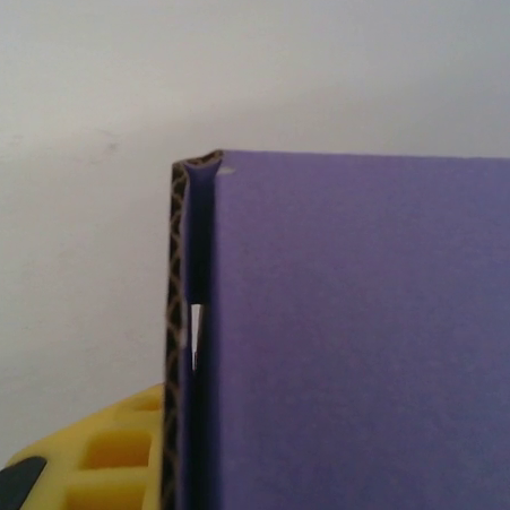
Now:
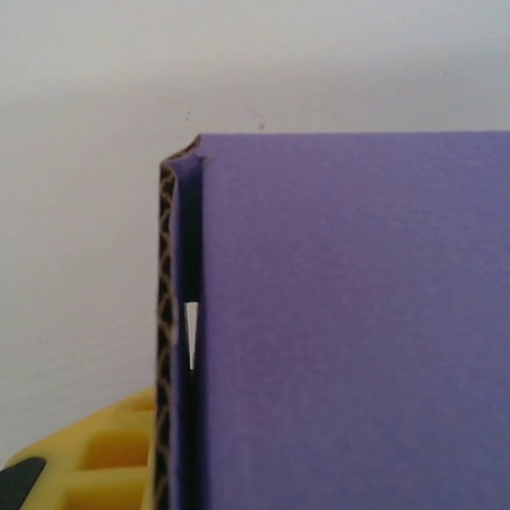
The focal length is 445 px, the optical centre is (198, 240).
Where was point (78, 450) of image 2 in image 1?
on the gripper
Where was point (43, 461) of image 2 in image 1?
on the gripper
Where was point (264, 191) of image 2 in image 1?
moved
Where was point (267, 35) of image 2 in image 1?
[128, 59]
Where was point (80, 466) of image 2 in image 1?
on the gripper
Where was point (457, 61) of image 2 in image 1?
[357, 74]
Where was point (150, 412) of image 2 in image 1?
on the gripper
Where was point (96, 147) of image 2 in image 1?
out of view
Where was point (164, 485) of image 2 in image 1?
on the gripper
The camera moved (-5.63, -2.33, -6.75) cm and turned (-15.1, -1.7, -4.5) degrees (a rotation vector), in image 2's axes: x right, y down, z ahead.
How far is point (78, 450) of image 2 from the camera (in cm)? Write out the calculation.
Same point in image 1: it moves with the camera, so can't triangulate
Depth by eye ≈ 6.5 cm
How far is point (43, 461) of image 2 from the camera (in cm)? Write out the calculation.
Same point in image 1: it moves with the camera, so can't triangulate
Depth by eye ≈ 6.2 cm
